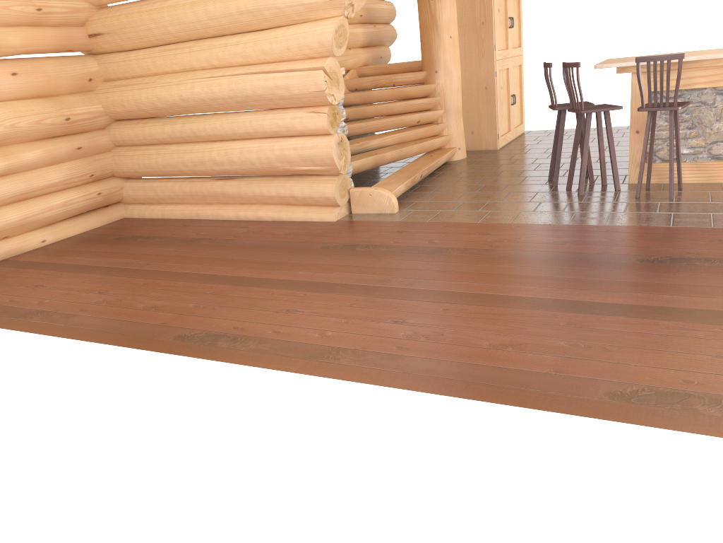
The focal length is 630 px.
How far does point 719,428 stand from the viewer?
101 inches

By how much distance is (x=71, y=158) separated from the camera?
23.8ft

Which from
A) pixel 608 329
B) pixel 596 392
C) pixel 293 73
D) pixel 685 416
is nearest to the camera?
pixel 685 416

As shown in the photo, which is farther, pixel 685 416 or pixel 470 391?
pixel 470 391

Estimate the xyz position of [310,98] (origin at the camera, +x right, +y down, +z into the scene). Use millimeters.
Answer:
(-511, -1722, 6247)

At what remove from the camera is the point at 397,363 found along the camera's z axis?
343 cm

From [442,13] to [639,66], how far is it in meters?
3.65

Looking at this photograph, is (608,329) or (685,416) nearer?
(685,416)

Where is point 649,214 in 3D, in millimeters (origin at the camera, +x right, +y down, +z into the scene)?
(2560, -506, 5571)

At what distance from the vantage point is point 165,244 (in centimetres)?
643

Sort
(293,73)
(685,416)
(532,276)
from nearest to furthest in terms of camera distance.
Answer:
(685,416) → (532,276) → (293,73)

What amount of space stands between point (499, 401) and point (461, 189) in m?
4.69

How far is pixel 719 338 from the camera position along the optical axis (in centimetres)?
330

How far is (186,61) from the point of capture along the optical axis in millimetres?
6884

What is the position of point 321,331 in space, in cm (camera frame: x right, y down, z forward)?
(-25, 38, 394)

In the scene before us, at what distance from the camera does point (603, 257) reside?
4.66 meters

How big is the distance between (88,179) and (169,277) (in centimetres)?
291

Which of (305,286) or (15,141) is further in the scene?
(15,141)

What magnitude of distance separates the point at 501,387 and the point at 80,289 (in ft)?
12.5

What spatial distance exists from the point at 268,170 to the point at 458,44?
391 centimetres

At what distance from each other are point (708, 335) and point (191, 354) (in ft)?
9.61

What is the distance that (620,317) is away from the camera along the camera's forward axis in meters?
3.67

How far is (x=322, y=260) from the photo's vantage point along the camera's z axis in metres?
5.33
